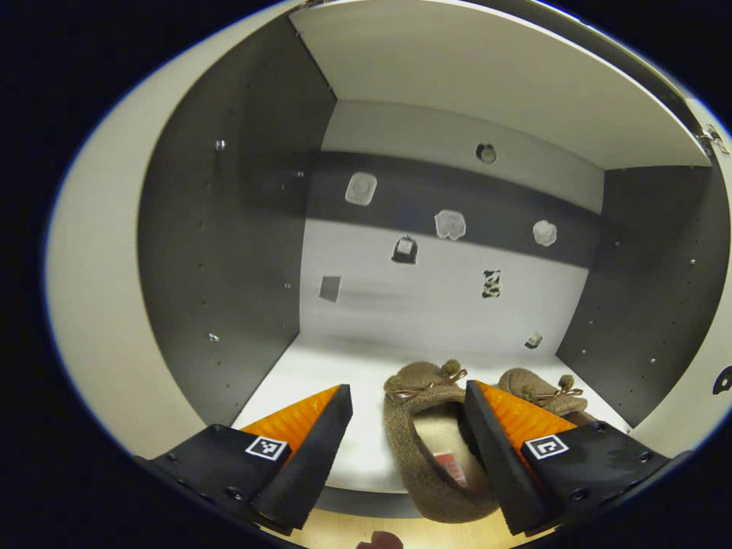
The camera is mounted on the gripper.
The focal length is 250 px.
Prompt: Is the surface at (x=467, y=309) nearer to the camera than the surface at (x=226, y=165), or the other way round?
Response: Of the surface at (x=226, y=165) and the surface at (x=467, y=309), the camera is closer to the surface at (x=226, y=165).

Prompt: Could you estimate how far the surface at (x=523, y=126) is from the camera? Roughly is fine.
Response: The surface at (x=523, y=126) is at a depth of 24 cm.

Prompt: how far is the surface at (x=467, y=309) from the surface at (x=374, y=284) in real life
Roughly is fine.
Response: A straight line from the surface at (x=374, y=284) to the surface at (x=467, y=309) would be 16 cm long.

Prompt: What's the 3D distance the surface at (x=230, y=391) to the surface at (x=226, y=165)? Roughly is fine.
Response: The distance separating the surface at (x=230, y=391) and the surface at (x=226, y=165) is roughly 22 cm.

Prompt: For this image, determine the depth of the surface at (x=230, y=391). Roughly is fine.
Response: The depth of the surface at (x=230, y=391) is 19 cm.

